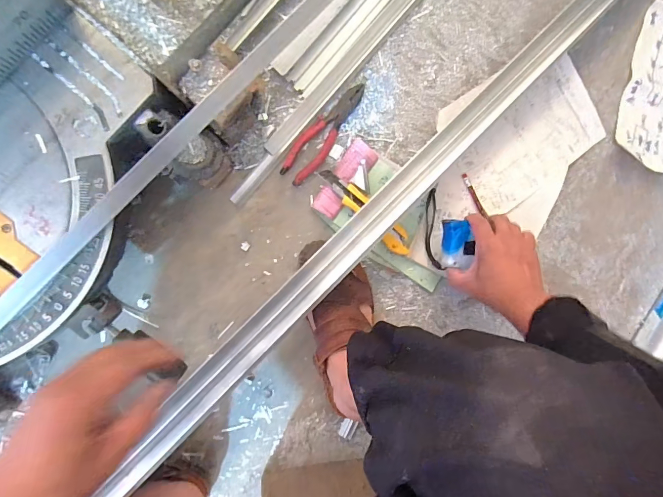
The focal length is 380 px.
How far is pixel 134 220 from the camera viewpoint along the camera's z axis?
52.8 centimetres

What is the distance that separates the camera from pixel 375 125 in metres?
0.578

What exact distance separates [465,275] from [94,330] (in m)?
0.452

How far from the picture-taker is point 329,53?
55.7cm

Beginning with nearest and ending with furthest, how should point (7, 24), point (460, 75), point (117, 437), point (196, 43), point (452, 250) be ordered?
point (117, 437)
point (7, 24)
point (196, 43)
point (452, 250)
point (460, 75)

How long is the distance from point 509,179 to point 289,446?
0.534 meters

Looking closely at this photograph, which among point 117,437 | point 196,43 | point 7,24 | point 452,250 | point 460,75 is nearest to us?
point 117,437

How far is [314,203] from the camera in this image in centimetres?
55.7

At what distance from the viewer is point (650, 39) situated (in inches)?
25.10

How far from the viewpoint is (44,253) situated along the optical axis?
388mm

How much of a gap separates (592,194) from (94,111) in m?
0.726

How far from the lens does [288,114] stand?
0.556 m

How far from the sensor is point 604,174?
63.9 centimetres

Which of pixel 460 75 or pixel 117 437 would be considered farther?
pixel 460 75

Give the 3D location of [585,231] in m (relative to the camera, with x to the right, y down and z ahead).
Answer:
(0.431, -0.029, 0.645)

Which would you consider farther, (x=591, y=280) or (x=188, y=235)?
(x=591, y=280)

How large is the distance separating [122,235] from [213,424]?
30.0 cm

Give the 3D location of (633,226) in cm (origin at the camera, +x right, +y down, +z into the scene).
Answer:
(52.1, -3.7, 65.5)

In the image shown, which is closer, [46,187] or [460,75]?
[46,187]

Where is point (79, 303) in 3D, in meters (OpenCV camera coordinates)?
(-0.265, 0.058, 0.400)

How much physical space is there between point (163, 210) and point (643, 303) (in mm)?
808

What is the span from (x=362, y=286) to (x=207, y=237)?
235mm

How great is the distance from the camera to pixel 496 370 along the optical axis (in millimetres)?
197
